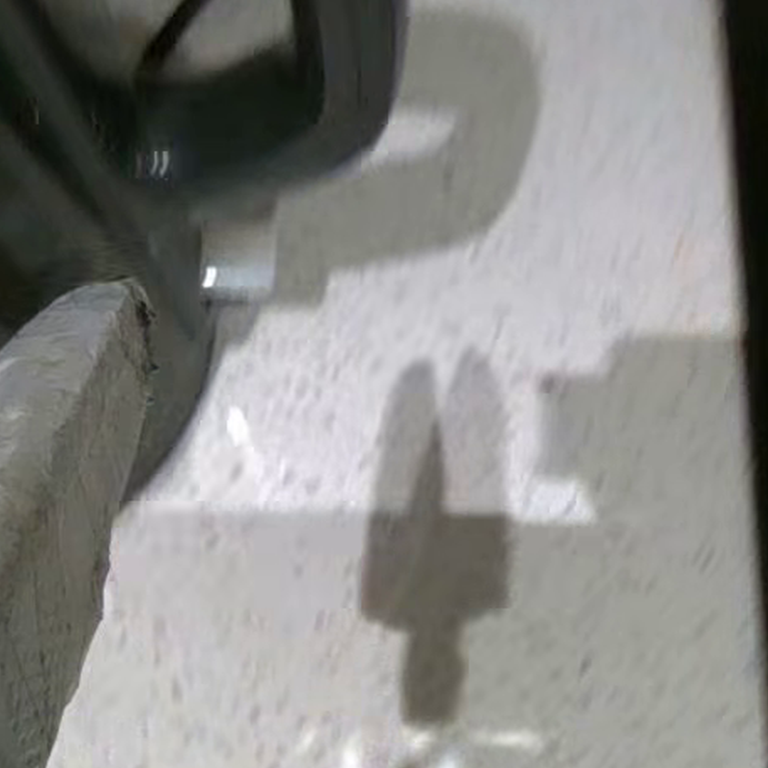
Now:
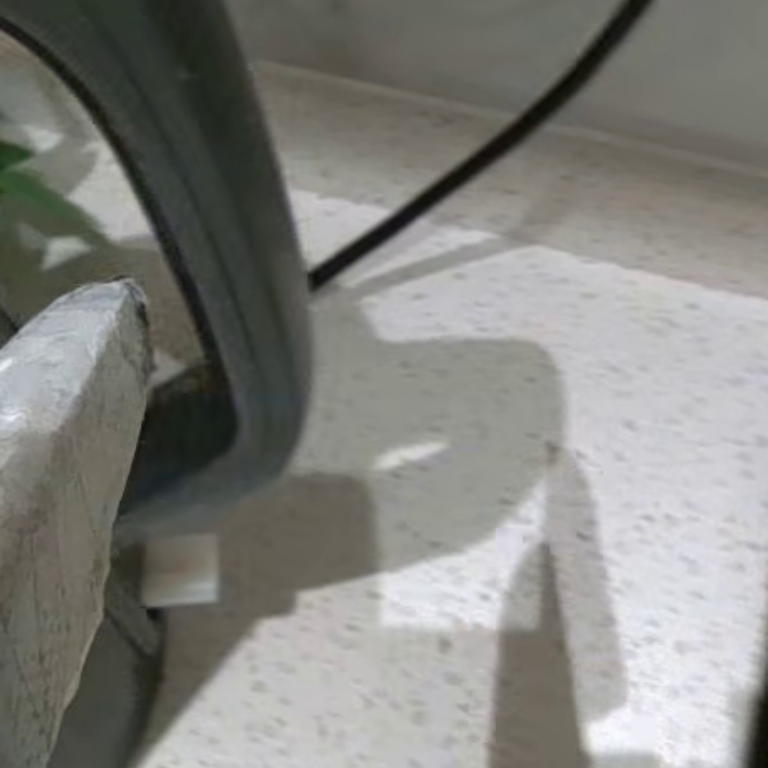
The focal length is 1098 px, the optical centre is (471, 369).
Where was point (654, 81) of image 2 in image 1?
out of view
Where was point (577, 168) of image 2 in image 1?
out of view
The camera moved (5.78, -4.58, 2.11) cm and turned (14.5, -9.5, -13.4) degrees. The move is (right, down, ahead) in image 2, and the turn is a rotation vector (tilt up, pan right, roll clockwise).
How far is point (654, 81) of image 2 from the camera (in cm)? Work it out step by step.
Match in image 1: out of view, so can't triangulate
Estimated depth ≈ 31.3 cm
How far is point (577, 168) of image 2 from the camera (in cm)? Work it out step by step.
Match in image 1: out of view, so can't triangulate
Estimated depth ≈ 34.5 cm
